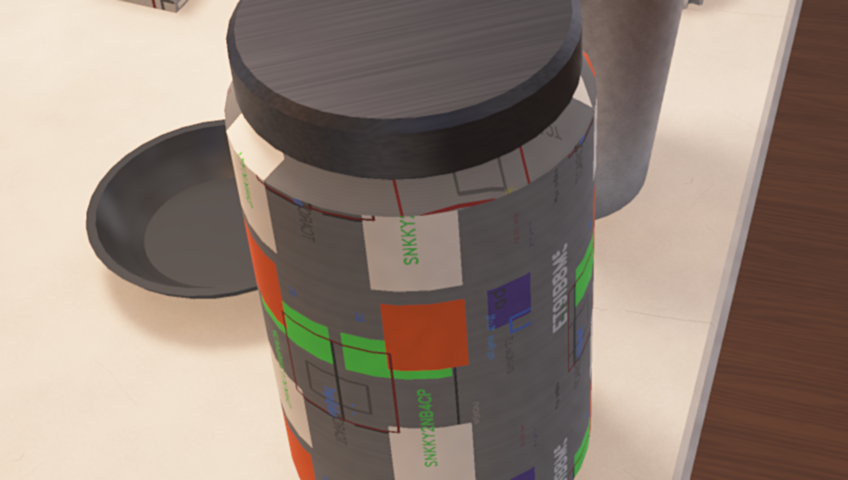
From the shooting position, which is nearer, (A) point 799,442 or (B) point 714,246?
(B) point 714,246

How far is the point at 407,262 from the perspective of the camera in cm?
29.5

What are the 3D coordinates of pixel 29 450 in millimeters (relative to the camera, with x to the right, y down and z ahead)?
(-105, 56, 399)

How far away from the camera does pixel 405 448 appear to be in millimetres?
335

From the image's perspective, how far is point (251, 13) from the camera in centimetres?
30.5

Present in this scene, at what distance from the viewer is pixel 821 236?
5.493 ft

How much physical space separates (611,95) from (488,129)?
0.450 ft

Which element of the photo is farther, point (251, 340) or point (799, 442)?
point (799, 442)

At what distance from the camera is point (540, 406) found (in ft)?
1.111

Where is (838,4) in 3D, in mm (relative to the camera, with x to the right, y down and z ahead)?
(554, -315, 1995)

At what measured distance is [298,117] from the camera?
282 mm

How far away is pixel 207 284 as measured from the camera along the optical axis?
0.435 meters

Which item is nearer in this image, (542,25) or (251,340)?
(542,25)

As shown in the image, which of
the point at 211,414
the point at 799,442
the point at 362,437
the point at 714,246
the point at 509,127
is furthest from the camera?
the point at 799,442

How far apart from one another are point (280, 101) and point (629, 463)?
0.152 meters

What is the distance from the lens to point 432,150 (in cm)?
28.0

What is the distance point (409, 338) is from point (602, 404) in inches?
4.09

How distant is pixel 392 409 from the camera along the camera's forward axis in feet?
1.071

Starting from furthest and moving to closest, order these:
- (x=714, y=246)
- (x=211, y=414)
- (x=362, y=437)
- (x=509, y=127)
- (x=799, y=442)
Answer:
(x=799, y=442), (x=714, y=246), (x=211, y=414), (x=362, y=437), (x=509, y=127)

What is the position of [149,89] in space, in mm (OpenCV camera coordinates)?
(-94, -52, 513)

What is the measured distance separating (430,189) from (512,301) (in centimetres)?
3.7

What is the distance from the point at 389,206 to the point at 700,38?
0.841 feet

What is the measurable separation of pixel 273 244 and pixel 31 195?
0.191 metres
